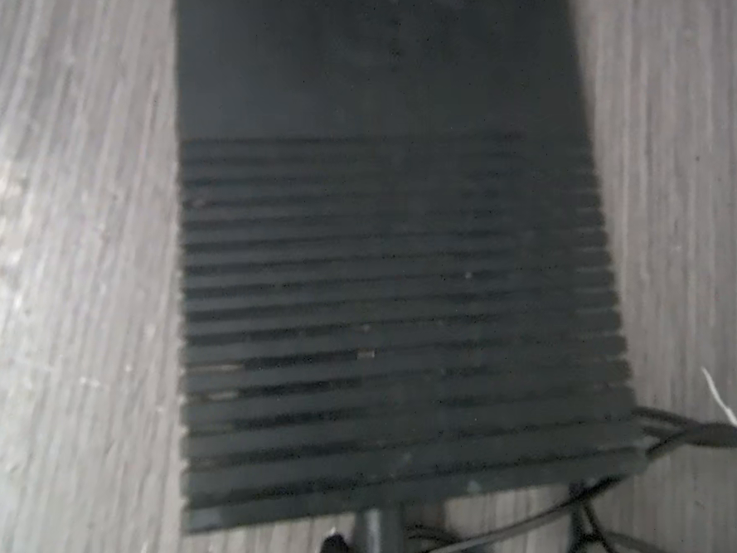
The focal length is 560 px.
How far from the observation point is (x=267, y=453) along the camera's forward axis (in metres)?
0.07

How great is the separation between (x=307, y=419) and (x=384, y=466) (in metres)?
0.01

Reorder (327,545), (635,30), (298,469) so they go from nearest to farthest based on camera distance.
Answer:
1. (298,469)
2. (327,545)
3. (635,30)

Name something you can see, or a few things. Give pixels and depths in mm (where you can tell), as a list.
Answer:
- switch (387, 115): 90 mm
- plug (381, 521)

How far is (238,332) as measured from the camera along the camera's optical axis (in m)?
0.08

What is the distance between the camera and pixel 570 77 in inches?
3.83

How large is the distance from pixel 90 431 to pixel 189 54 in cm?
6.1

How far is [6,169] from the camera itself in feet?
0.34

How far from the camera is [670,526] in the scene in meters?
0.11

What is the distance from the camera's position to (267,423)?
0.07 metres

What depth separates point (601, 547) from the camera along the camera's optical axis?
4.11 inches

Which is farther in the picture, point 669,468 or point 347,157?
point 669,468

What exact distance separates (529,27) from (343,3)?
1.32 inches

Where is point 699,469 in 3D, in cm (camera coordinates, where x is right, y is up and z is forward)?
(6.7, -3.7, 10.9)

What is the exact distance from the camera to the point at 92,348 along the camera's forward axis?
0.10m

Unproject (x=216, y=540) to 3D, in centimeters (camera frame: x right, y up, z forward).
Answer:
(-2.6, -4.2, 9.7)

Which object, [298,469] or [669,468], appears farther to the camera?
[669,468]

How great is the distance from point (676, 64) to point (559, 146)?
55 mm
